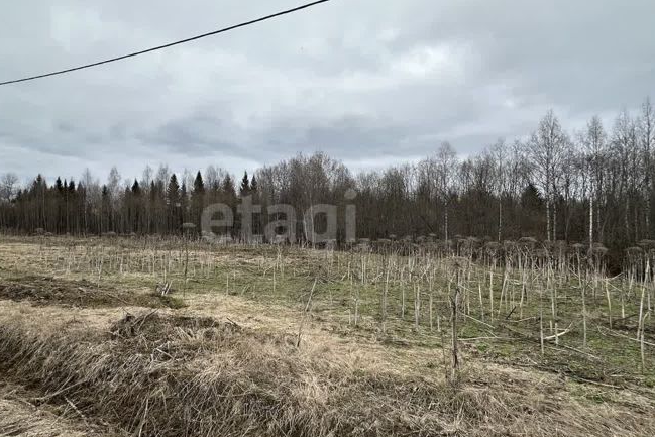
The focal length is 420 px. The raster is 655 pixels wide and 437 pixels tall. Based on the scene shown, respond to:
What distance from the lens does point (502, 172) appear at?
33.6 meters

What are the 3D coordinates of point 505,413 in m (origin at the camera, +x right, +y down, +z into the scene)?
(1.30, 1.46, 3.28)

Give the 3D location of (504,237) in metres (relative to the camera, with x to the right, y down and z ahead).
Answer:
(10.35, 1.20, 26.38)

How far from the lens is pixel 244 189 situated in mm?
55076

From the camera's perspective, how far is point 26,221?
46634 mm

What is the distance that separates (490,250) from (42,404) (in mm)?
10898

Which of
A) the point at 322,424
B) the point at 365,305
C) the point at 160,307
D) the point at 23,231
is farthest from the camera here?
the point at 23,231

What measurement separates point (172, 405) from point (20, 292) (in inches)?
202

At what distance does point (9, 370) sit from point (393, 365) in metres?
4.09

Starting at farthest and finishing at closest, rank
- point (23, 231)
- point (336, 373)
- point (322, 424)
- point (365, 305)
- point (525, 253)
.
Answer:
point (23, 231) > point (525, 253) > point (365, 305) > point (336, 373) > point (322, 424)

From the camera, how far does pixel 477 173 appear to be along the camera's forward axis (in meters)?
34.7

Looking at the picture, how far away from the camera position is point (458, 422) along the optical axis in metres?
3.09

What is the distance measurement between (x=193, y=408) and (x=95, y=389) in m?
1.12

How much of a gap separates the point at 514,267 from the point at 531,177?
17212 millimetres

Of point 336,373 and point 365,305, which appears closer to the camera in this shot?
point 336,373

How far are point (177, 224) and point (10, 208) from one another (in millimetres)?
24088

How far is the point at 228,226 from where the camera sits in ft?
138

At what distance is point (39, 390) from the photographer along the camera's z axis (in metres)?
3.69

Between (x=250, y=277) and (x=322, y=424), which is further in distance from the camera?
(x=250, y=277)

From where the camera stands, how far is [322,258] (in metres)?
18.0

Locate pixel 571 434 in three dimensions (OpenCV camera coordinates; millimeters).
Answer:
(1637, 1478, 3039)

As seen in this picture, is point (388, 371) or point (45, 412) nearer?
point (45, 412)

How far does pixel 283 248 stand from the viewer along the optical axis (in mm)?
24294
